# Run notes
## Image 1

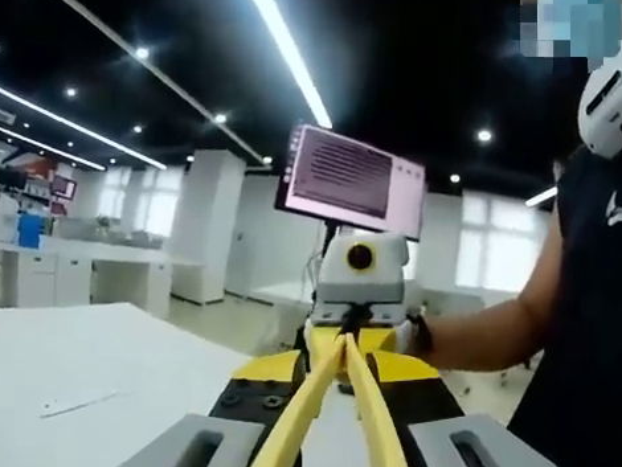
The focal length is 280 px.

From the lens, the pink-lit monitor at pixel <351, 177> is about 3.4 feet away.
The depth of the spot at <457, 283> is 14.2 feet.
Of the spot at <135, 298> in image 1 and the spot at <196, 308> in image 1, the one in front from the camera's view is the spot at <135, 298> in image 1.
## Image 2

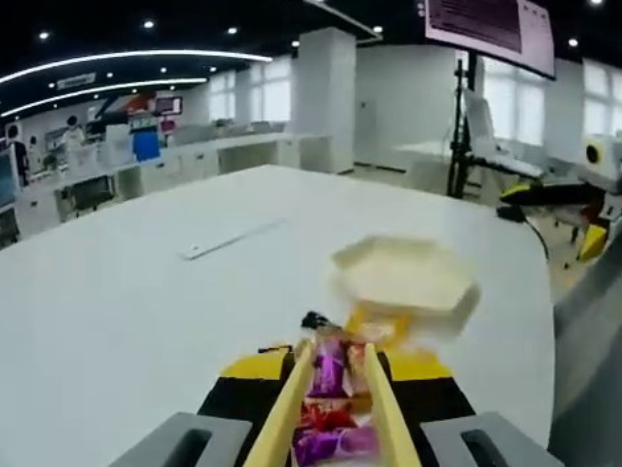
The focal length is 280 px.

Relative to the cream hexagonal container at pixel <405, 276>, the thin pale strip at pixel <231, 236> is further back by 0.5 feet.
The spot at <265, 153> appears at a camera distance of 10.5 feet.
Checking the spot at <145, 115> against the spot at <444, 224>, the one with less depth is the spot at <444, 224>.
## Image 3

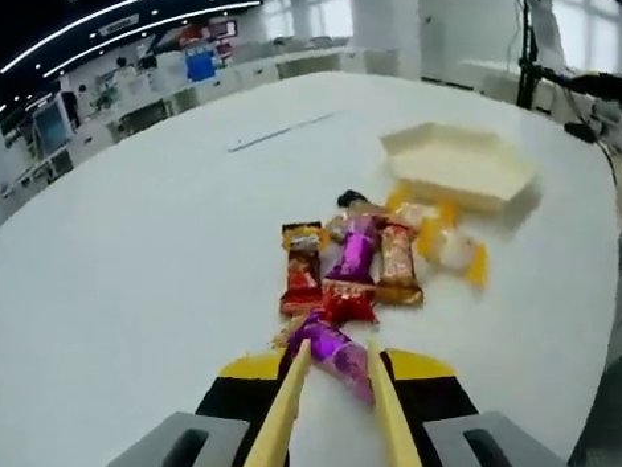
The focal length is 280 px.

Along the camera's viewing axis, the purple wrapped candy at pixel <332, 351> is 0.5 feet out.
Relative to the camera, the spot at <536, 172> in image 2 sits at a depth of 2.3 feet.
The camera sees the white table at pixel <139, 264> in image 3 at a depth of 0.9 feet.
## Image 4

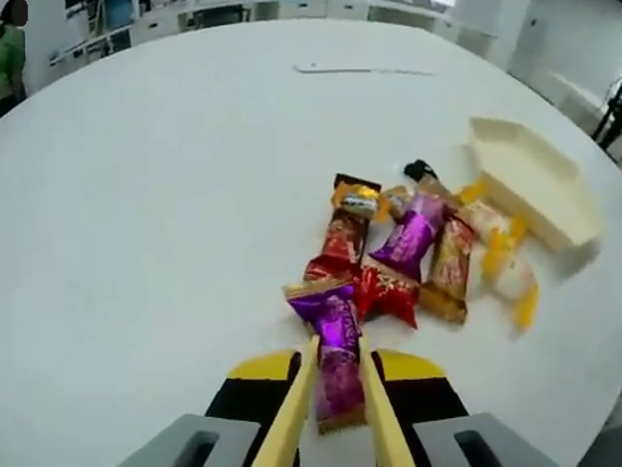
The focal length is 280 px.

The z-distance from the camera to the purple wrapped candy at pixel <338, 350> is 0.4 feet.
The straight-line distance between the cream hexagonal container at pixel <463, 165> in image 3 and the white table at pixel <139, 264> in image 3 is 1.4 feet.
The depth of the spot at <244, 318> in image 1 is 12.9 feet.
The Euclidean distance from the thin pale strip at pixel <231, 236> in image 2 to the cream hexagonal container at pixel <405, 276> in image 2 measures 1.2 feet.
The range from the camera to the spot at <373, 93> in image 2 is 14.8 feet.
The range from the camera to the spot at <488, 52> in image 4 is 9.0 feet.
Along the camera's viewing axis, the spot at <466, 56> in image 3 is 10.8 feet out.
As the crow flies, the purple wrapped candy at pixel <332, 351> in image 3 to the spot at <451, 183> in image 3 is 0.8 feet.
